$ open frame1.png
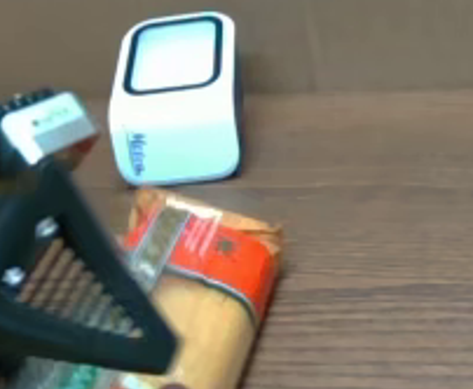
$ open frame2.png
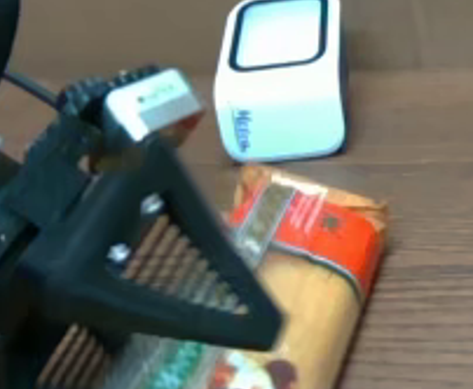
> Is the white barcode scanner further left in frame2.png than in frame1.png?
no
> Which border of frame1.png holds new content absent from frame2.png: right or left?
right
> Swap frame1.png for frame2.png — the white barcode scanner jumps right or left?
right
